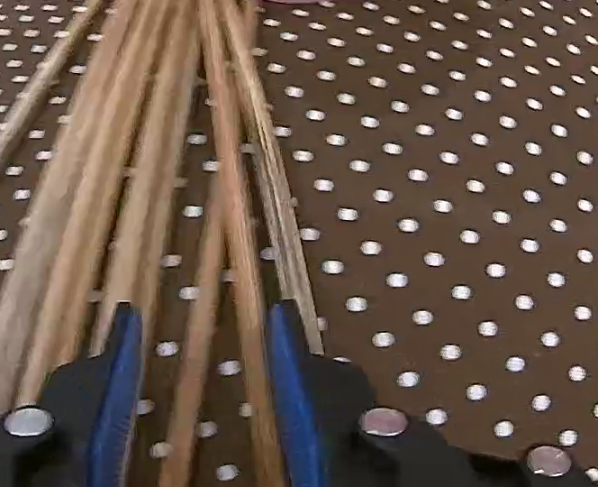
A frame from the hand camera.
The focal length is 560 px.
Looking through the camera, the point at (79, 335) is about 138 millimeters away.
Looking through the camera, the point at (252, 285) is about 141 millimeters away.
From the viewpoint of this photo, the point at (180, 271) is 147 millimeters away.
Between the point at (104, 14) and the point at (398, 441), the greater distance from the camera belongs to the point at (104, 14).
In the real scene, the point at (473, 474) and the point at (79, 335) are separated by 105 millimeters, point to point.
The camera depth at the point at (473, 474) is 76 millimeters.
From where the picture was taken, the point at (58, 116) is about 182 millimeters away.
As the crow flies, the point at (252, 285) to the point at (180, 271) is 21 millimeters.
